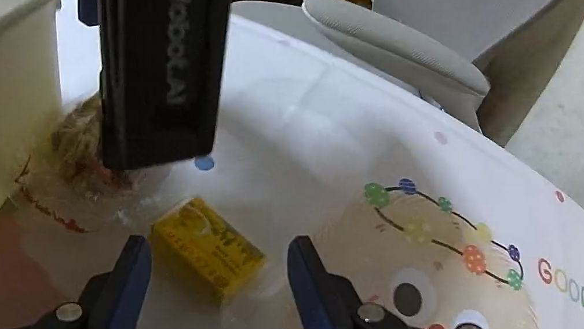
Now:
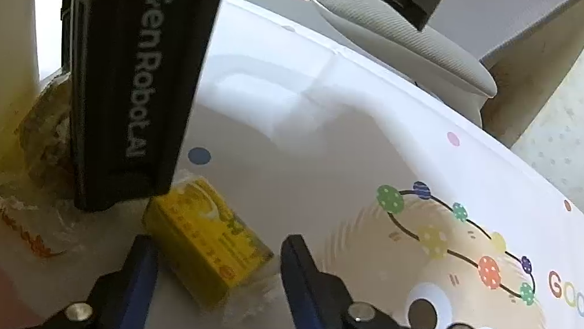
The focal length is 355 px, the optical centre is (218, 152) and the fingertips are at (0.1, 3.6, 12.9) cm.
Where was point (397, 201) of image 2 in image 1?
[383, 197]
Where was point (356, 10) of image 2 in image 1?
[348, 22]
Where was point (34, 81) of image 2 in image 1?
[58, 106]
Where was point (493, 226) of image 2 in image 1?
[478, 217]
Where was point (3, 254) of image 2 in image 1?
[35, 248]
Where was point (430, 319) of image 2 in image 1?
[415, 302]
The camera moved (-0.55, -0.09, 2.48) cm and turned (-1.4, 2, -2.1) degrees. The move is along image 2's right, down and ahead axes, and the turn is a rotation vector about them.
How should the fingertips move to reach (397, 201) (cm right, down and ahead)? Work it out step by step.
Match in image 1: (383, 197)
Lens distortion: too large to triangulate
Depth ≈ 16.5 cm
Right of the camera ≈ 9.2 cm
Down from the camera ≈ 2.5 cm
Offset = (right, down, depth) - fingertips = (9.2, 2.5, 16.5) - (0.1, 3.6, 12.9) = (9.1, -1.1, 3.6) cm
Between the fingers? no
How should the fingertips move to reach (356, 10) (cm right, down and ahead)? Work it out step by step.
Match in image 1: (348, 22)
Lens distortion: too large to triangulate
Depth ≈ 26.3 cm
Right of the camera ≈ 11.5 cm
Down from the camera ≈ -11.8 cm
Offset = (right, down, depth) - fingertips = (11.5, -11.8, 26.3) - (0.1, 3.6, 12.9) = (11.4, -15.4, 13.4) cm
Between the fingers? no
